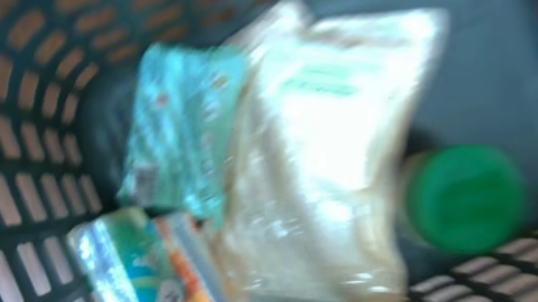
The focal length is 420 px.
real distance the green lid located at <464, 190> to the basket located at <4, 55> (centimeters): 24.8
range to the basket (centimeters): 19.7
the green lid aperture needed (centimeters): 6.7
